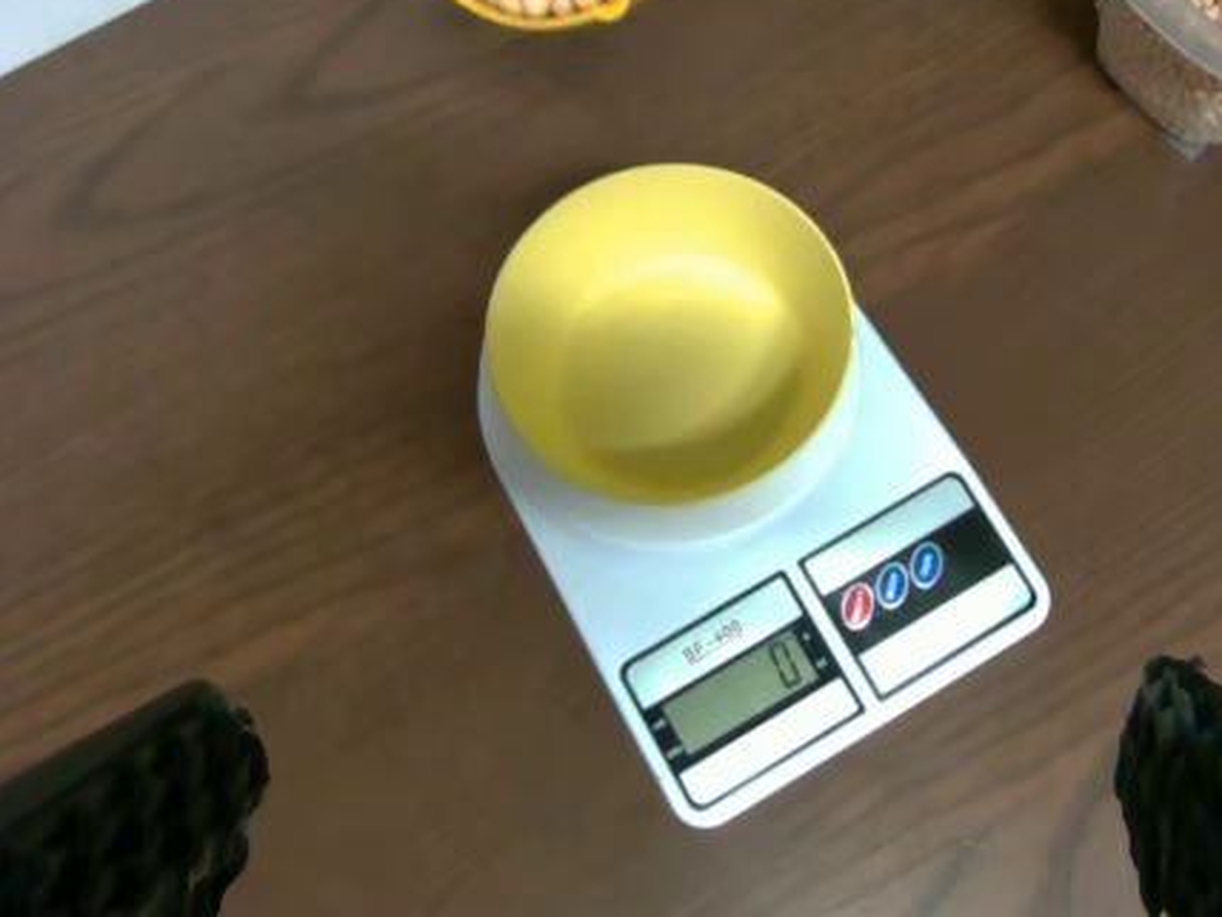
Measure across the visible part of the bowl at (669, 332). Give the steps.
True size ~ 11.7 cm
Edges: (548, 211), (793, 456)
Apparent size = sqrt((793 - 548)**2 + (456 - 211)**2) = 346 px
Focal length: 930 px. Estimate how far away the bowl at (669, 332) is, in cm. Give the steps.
Distance = focal length * true size / apparent size = 930 * 11.7 / 346 = 31.4 cm
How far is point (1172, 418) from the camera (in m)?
0.362
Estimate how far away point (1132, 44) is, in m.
0.382
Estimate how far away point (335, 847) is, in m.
0.330
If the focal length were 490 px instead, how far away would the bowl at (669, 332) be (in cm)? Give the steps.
Distance = focal length * true size / apparent size = 490 * 11.7 / 346 = 16.6 cm
